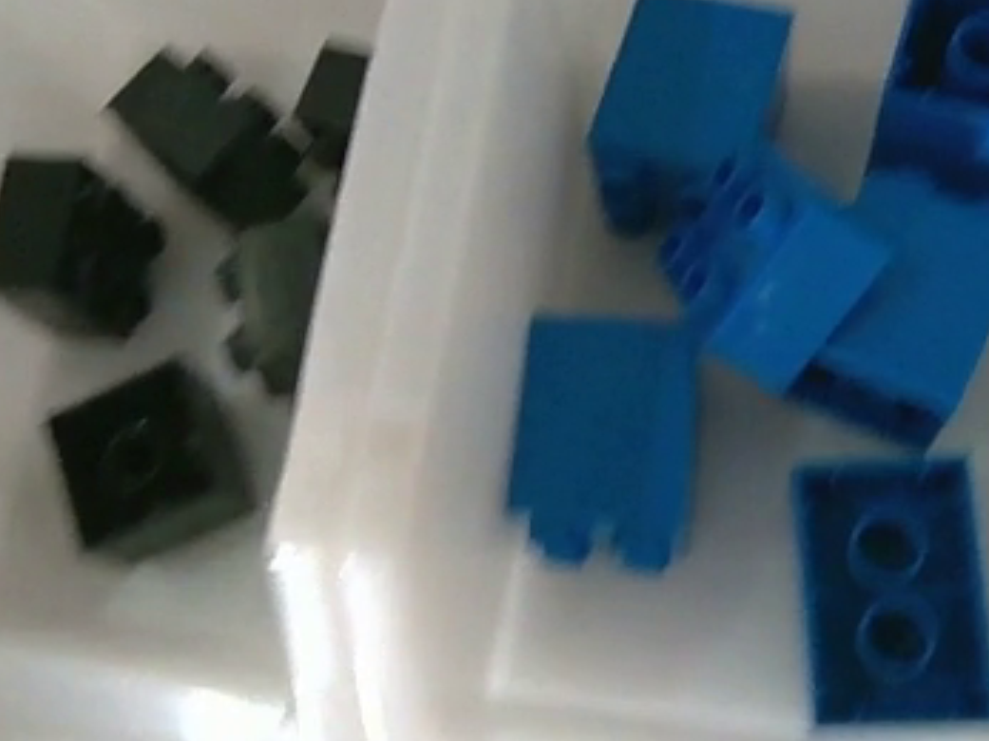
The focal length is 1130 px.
Q: Suppose the lens faces south horizontally: is the blue lego at <890, 548> more to the east or west of the image centre? Return JSON.
A: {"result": "west"}
Q: If this picture were rotated 180 degrees, would the blue brick at <694, 86> end up to the left or right of the blue lego at <890, 548>? Return JSON.
A: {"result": "right"}
